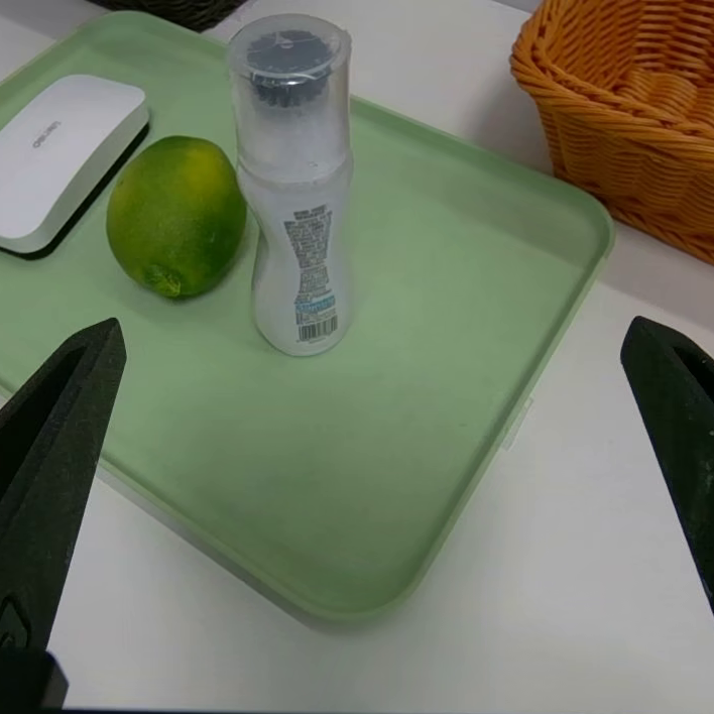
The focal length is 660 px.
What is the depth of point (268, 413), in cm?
30.5
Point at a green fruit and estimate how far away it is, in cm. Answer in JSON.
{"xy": [176, 208], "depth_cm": 29.4}
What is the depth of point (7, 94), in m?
0.42
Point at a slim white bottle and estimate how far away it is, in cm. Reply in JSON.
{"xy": [289, 51], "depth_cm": 19.9}
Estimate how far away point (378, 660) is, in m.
0.25
